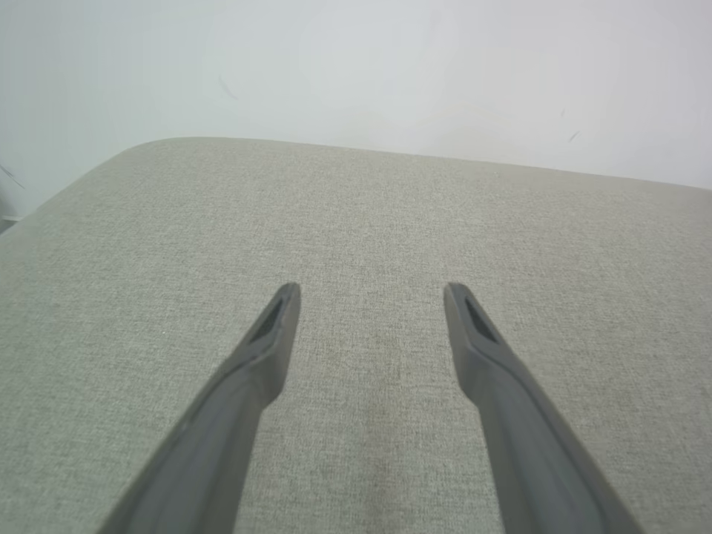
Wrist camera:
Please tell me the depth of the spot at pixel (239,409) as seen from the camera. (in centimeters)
About 7 cm.
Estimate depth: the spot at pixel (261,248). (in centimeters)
Somewhere near 25 cm.
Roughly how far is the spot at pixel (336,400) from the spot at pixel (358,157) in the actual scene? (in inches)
That's roughly 11 in.
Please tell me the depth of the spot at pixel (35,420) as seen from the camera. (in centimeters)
17 cm or so.
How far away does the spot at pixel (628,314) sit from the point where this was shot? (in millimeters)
220 mm or so.
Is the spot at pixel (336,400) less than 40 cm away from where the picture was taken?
yes
